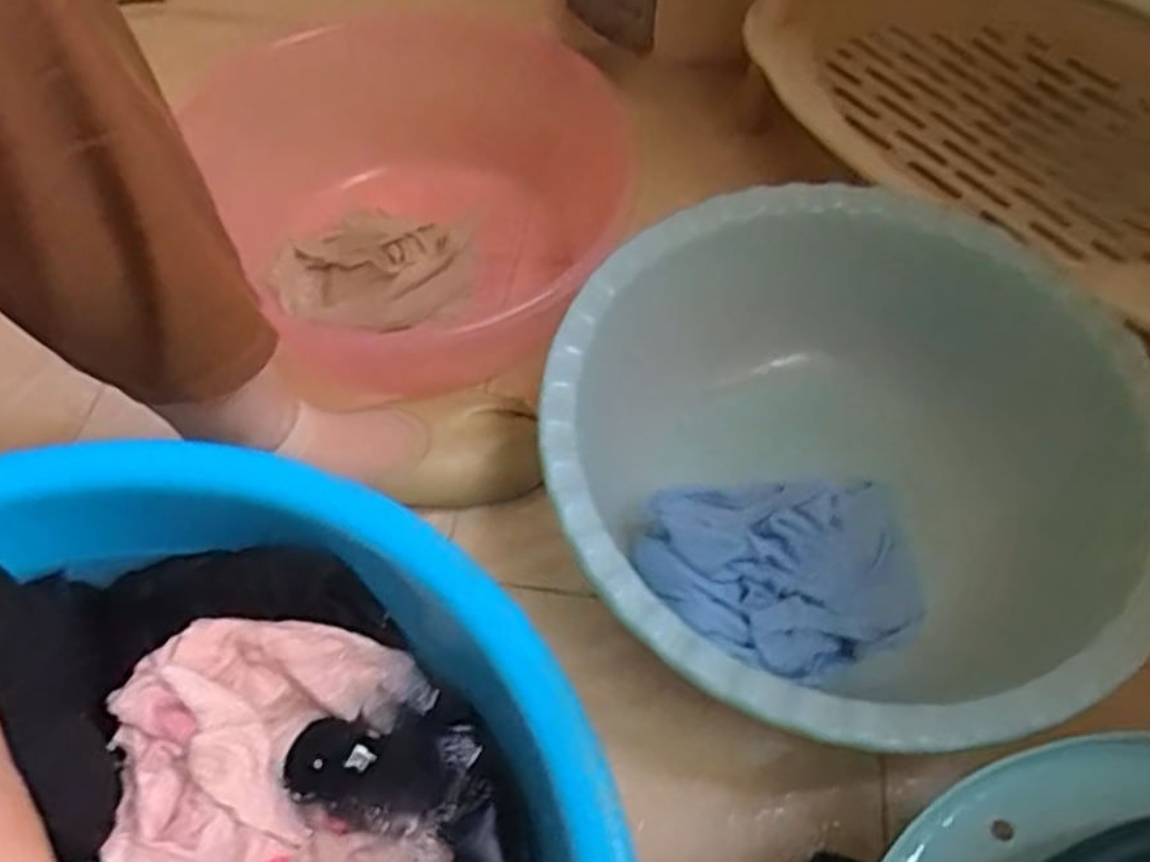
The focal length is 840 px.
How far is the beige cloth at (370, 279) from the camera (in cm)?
70.3
